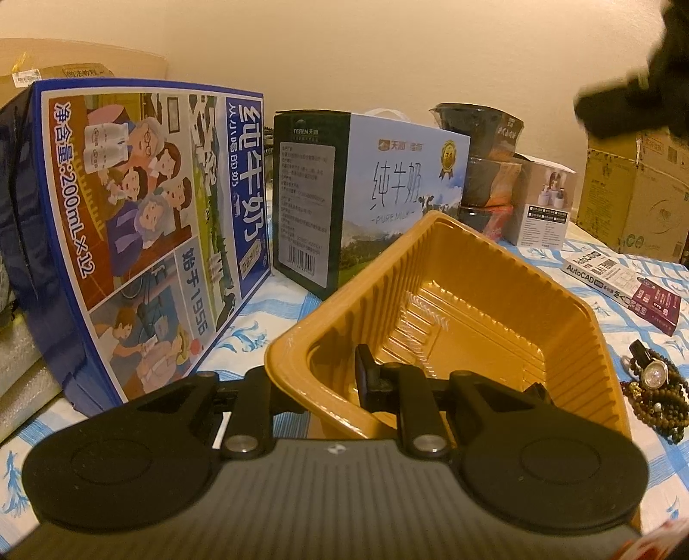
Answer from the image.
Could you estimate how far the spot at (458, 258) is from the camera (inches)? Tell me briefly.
Looks like 12.5 inches.
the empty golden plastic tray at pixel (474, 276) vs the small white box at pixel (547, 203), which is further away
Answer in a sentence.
It's the small white box.
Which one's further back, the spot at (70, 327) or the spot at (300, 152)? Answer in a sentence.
The spot at (300, 152), it's more distant.
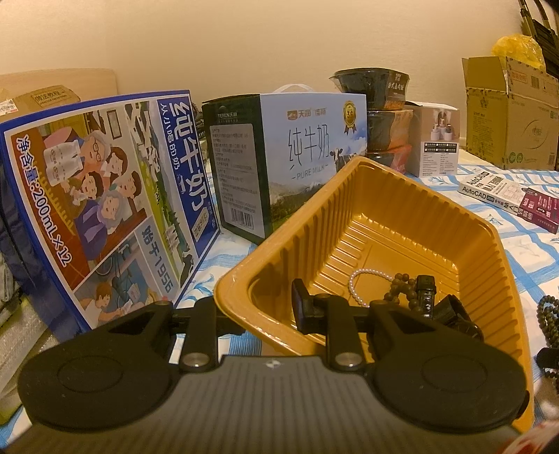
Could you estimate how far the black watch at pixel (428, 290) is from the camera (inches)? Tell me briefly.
Looks like 7.2 inches.
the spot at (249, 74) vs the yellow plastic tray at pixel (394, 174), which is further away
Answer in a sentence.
It's the spot at (249, 74).
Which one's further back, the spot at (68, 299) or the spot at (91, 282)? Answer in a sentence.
The spot at (91, 282), it's more distant.
